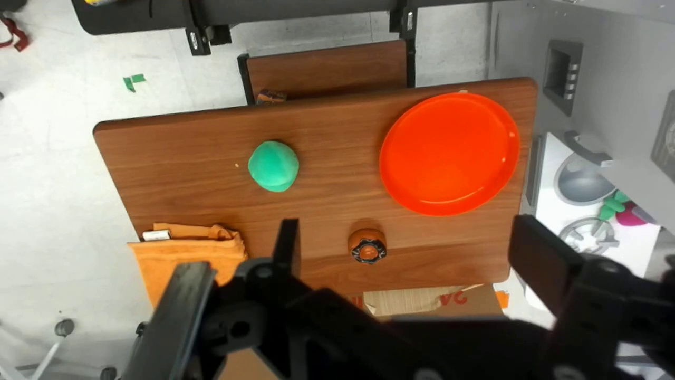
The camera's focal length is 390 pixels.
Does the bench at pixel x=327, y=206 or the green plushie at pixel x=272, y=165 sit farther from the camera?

the bench

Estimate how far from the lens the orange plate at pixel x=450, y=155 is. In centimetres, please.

53.6 cm

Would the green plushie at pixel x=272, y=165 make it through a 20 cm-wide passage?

yes

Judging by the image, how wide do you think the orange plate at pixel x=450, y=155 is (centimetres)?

18.7 cm

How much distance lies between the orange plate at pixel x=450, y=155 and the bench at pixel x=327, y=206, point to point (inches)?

7.6 in

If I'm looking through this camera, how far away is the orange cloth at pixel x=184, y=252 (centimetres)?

60.8 cm

